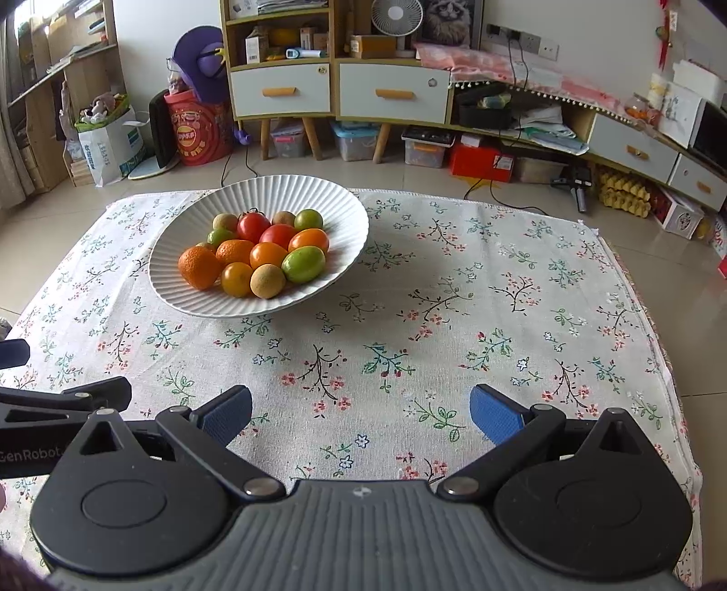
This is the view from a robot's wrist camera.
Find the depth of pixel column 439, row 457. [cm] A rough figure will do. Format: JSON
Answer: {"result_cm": 20}
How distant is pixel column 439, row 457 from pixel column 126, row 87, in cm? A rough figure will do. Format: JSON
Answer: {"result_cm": 198}
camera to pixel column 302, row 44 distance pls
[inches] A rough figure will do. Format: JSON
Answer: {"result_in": 37}
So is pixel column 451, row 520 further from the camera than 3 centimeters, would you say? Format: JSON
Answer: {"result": true}
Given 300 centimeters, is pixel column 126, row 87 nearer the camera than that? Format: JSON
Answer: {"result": true}
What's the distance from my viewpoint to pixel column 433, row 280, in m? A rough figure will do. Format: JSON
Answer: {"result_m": 0.32}
